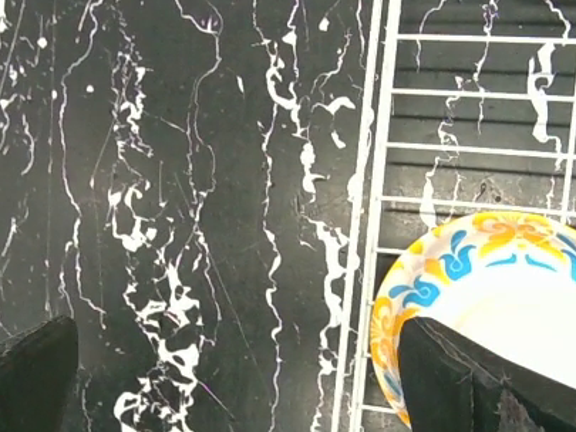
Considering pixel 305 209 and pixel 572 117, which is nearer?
pixel 572 117

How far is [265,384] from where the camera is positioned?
13.05 inches

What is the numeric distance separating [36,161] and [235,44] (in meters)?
0.154

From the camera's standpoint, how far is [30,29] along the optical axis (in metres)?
0.377

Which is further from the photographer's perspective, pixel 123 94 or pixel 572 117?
pixel 123 94

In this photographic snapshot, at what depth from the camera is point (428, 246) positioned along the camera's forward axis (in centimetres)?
23.3

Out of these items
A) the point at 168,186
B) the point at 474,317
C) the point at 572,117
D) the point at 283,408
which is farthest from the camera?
the point at 168,186

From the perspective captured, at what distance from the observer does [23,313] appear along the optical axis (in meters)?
0.369

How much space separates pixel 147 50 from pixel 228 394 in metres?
0.221

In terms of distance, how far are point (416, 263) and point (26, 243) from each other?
0.879 feet

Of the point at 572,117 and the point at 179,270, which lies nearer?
the point at 572,117

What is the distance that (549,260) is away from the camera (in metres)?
0.209

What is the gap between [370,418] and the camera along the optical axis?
31.8 cm

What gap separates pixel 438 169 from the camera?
317mm

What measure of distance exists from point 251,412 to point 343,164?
0.523ft

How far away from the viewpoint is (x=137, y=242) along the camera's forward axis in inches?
13.92

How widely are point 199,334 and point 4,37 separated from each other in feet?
0.792

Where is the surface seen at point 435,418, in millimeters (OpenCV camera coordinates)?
(32, 43, 117)

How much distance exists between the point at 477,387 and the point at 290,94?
0.262m

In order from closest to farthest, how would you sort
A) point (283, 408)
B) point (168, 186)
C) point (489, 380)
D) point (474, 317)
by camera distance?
point (489, 380) → point (474, 317) → point (283, 408) → point (168, 186)

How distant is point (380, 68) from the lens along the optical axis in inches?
12.86

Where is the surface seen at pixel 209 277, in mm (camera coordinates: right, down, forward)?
(-48, 38, 342)

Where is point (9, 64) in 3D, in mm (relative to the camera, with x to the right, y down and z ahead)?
(-189, -102, 380)
